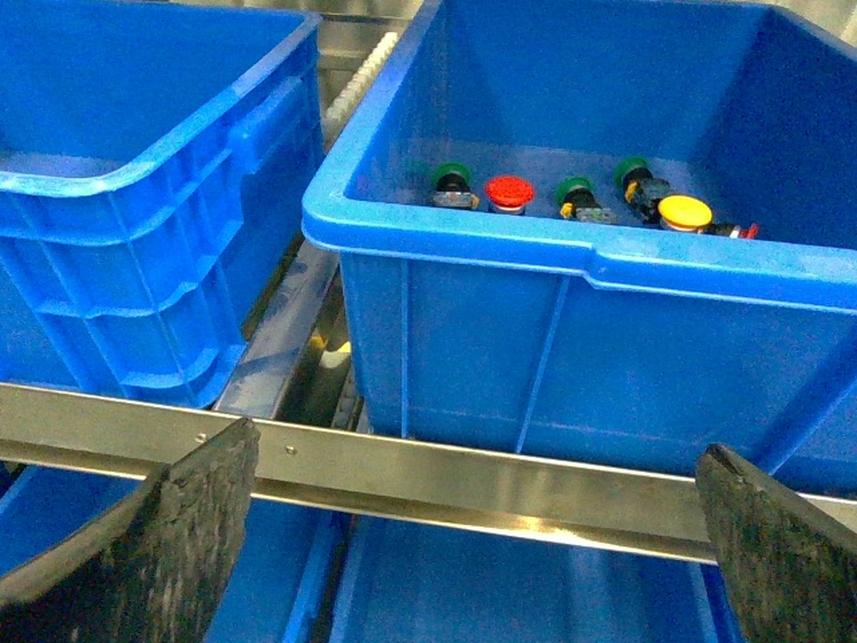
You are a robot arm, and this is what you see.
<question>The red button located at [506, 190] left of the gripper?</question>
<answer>no</answer>
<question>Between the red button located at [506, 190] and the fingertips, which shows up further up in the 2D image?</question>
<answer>the red button located at [506, 190]</answer>
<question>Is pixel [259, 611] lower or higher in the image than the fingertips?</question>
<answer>lower</answer>
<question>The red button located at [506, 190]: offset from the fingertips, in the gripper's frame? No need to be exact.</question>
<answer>right: 6 cm, down: 6 cm, forward: 37 cm</answer>
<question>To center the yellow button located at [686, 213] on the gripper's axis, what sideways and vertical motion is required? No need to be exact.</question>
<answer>right: 21 cm, down: 7 cm</answer>
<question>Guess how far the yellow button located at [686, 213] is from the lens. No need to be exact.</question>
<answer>45 cm</answer>
